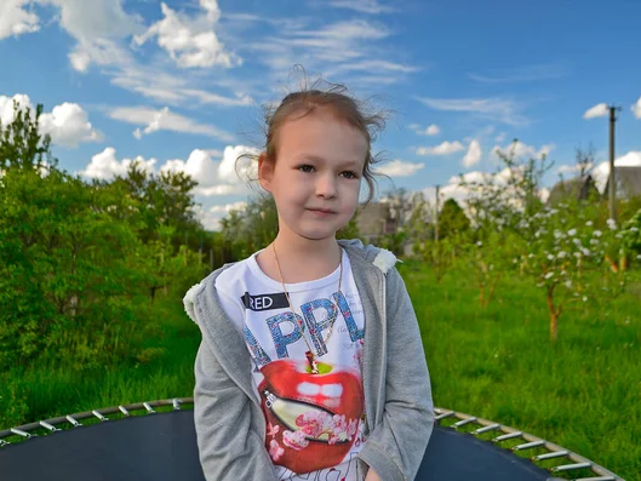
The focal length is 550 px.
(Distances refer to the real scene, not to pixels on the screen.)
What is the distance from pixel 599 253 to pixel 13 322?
4278 millimetres

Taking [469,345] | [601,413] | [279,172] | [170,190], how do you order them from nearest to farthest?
[279,172]
[601,413]
[469,345]
[170,190]

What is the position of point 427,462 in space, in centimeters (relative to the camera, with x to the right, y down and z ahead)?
(32, 66, 161)

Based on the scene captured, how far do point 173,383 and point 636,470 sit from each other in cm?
228

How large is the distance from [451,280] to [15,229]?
763 centimetres

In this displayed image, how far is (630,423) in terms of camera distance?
260 centimetres

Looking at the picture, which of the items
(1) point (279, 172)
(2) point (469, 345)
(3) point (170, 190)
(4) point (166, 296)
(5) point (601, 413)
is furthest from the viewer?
(3) point (170, 190)

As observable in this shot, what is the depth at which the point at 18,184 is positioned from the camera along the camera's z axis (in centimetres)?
319

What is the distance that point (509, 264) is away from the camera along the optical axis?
514 centimetres

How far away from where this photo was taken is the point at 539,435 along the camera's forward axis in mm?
2645

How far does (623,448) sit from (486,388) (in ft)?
3.17

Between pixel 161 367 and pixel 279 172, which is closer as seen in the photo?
pixel 279 172

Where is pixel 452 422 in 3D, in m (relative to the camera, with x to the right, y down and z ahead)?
(0.58, 0.80, 2.40)

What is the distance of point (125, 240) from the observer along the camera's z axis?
348 cm

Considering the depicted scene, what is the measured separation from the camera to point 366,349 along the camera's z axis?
1.11 metres

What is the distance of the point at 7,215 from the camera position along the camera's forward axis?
3080 millimetres

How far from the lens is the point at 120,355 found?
3478 millimetres

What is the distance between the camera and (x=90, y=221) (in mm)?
3262

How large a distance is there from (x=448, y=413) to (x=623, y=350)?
269 cm

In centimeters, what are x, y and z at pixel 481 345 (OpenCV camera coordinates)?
(125, 81, 420)

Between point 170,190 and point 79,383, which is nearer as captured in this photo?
point 79,383

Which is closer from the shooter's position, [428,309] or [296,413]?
[296,413]

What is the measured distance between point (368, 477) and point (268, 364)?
0.29 meters
